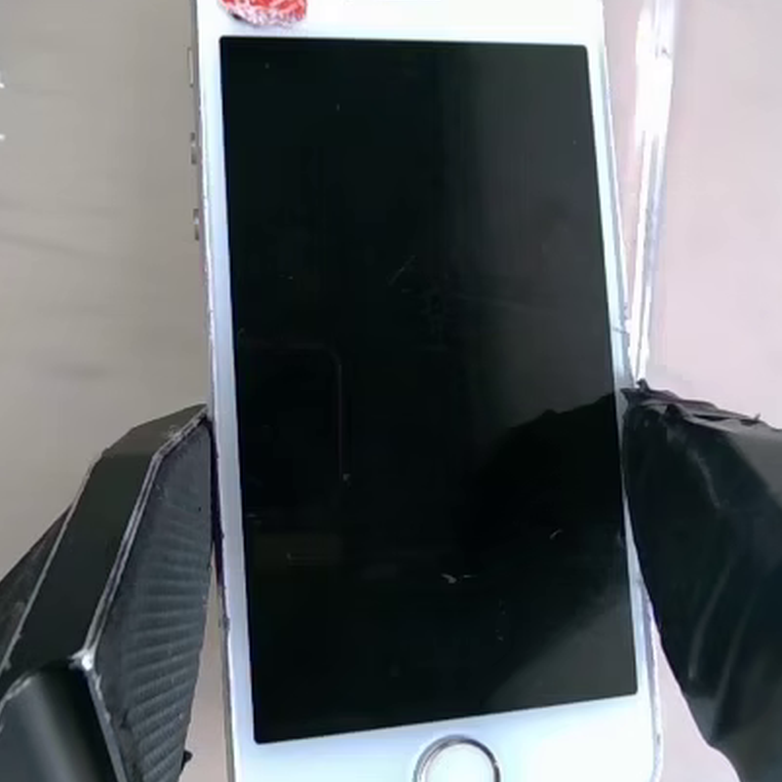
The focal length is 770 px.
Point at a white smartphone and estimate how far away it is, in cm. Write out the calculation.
Location: (412, 383)
Endpoints: (213, 386), (624, 362)
Apparent span = sqrt((624 - 213)**2 + (386 - 362)**2) = 412 px
True span ~ 5.4 cm
Depth = focal length * true span / apparent span = 770 * 5.4 / 412 = 10.1 cm
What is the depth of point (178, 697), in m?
0.079
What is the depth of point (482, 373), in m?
0.100
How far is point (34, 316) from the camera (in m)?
0.106
